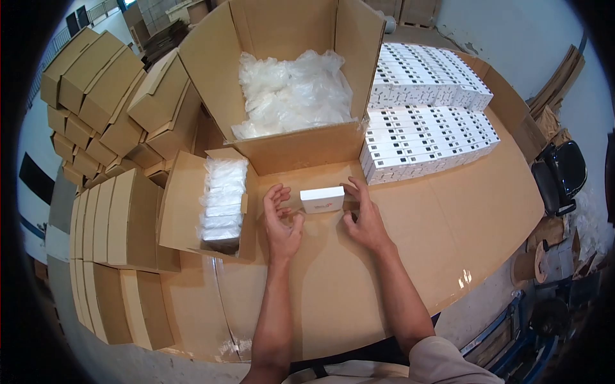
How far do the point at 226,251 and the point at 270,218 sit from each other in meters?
0.165

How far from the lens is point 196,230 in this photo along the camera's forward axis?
1.034 feet

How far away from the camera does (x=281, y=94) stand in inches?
19.22

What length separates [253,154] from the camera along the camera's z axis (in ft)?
1.323

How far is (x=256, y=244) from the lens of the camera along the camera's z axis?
41.9cm

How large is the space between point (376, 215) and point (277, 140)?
250 millimetres

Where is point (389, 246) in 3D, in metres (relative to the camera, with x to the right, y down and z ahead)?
(0.139, 0.137, 0.362)

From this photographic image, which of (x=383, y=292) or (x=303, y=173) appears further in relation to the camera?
(x=303, y=173)

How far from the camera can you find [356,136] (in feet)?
1.388

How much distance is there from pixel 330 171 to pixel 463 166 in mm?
441

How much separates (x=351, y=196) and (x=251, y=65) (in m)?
0.425

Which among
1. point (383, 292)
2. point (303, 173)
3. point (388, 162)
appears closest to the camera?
point (383, 292)

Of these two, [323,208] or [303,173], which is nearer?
[323,208]

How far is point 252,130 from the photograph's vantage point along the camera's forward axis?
461 millimetres

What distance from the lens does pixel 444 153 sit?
1.437ft

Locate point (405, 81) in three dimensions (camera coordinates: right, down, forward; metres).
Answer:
(0.220, -0.252, 0.431)

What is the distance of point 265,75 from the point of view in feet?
1.413

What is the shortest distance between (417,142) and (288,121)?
1.048ft

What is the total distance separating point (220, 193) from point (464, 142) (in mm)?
647

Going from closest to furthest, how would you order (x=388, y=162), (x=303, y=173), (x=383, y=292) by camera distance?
(x=383, y=292), (x=388, y=162), (x=303, y=173)

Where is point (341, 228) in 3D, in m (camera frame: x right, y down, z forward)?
(0.047, 0.111, 0.429)

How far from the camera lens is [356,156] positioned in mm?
510
